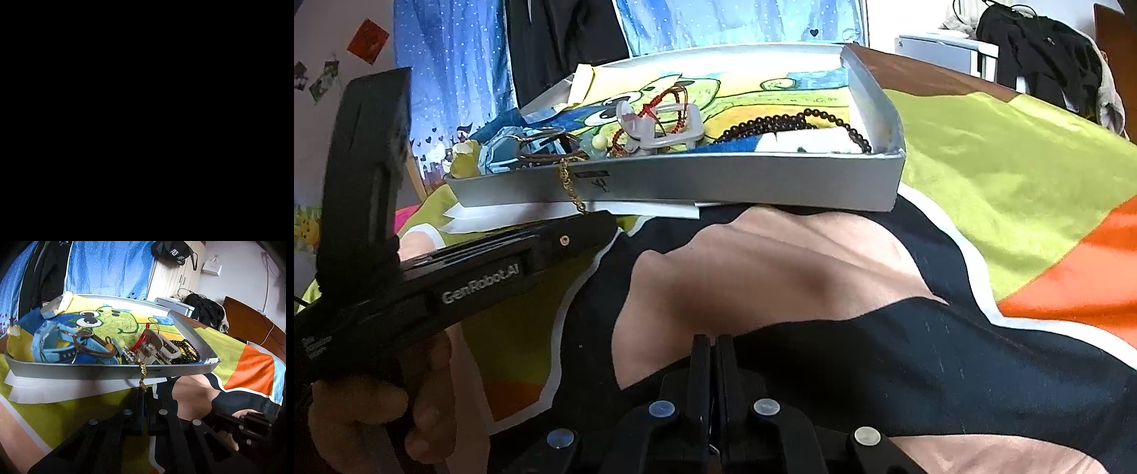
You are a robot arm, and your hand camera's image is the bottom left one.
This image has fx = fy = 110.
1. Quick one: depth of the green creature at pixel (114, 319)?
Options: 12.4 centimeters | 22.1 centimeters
22.1 centimeters
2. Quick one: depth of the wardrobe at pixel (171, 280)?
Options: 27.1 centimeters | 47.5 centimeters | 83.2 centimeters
83.2 centimeters
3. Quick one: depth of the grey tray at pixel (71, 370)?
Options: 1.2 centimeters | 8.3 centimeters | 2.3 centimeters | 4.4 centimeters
8.3 centimeters
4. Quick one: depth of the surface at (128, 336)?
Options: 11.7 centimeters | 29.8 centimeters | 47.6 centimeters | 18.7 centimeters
18.7 centimeters
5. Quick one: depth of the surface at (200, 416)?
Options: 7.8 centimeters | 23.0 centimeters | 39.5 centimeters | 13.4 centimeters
13.4 centimeters
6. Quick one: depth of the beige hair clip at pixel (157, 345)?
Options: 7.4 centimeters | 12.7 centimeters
12.7 centimeters
